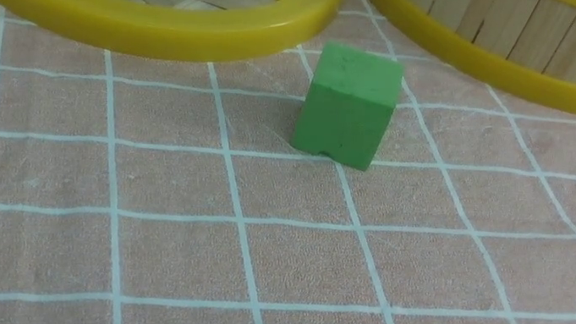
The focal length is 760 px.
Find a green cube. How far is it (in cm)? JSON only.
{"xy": [349, 107], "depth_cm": 30.3}
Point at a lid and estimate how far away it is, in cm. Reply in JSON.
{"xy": [149, 24], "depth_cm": 33.8}
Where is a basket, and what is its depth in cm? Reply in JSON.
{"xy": [530, 32], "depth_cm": 36.3}
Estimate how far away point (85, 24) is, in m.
0.338
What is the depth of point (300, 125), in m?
0.316
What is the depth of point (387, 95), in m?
0.302
